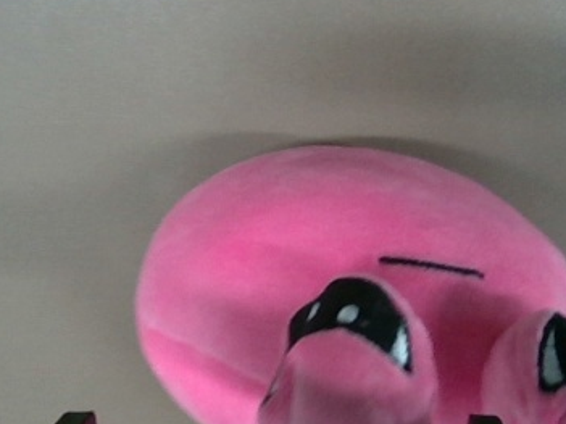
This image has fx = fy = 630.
> How much farther into the scene does the point at (12, 63) lie than the point at (303, 207)? Tell me briefly.
About 6.5cm further away.
> checking depth order, the point at (310, 365) or the point at (479, 187) nearer the camera? Answer in a sentence.
The point at (310, 365) is nearer the lens.
> the point at (423, 28) vs the point at (521, 402), which is further away
Tell me briefly.
Probably the point at (423, 28).
> What is the distance between the camera and the point at (15, 120)? Answer in a sentence.
I'd say 30.1cm.
